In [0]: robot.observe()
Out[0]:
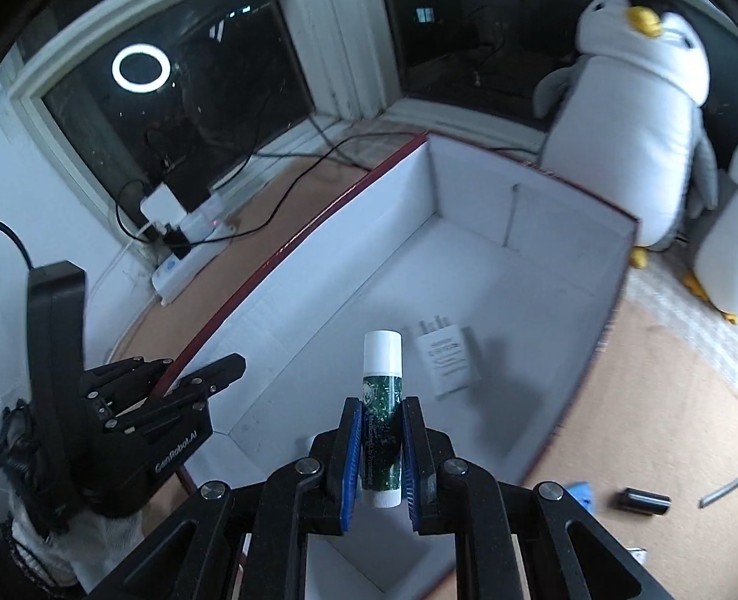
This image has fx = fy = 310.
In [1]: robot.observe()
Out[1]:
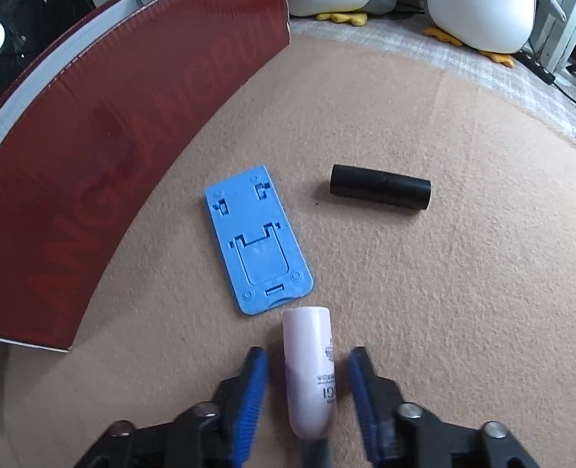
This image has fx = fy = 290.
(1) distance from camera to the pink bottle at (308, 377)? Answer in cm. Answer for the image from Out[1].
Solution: 10.1 centimetres.
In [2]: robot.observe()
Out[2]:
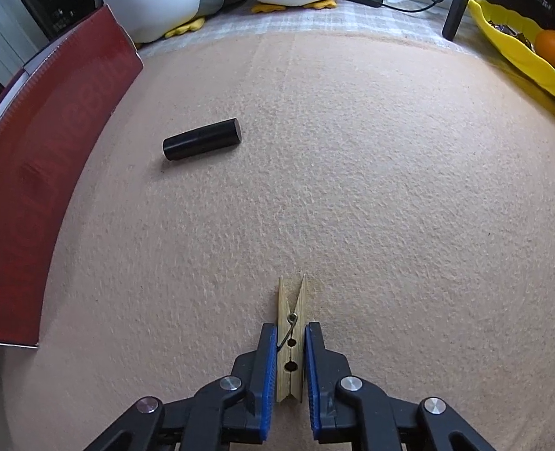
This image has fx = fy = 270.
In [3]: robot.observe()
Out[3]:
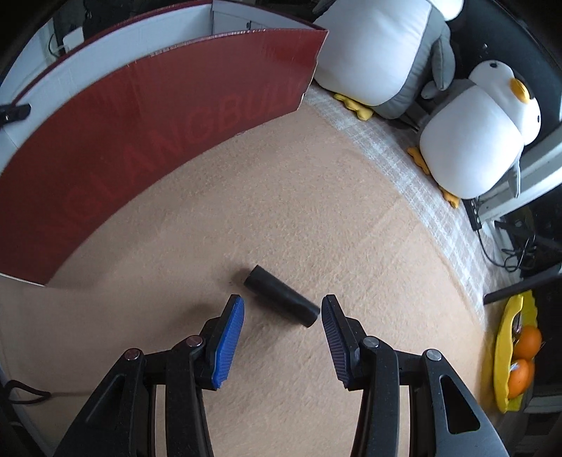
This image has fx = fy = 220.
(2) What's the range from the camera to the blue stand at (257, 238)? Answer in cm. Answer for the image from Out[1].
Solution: 14.4 centimetres.
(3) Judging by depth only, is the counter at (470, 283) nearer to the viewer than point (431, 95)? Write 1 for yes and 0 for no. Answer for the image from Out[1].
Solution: 1
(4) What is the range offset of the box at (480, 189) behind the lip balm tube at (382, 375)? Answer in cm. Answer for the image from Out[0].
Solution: 13.4 centimetres.
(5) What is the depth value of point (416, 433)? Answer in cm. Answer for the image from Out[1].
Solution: 5.7 centimetres.
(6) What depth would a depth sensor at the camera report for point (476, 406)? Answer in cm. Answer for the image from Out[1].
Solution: 9.8 centimetres.
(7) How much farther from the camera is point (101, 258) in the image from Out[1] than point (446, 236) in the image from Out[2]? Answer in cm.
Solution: 2.2 centimetres.
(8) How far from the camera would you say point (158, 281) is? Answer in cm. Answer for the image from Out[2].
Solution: 14.4 centimetres.
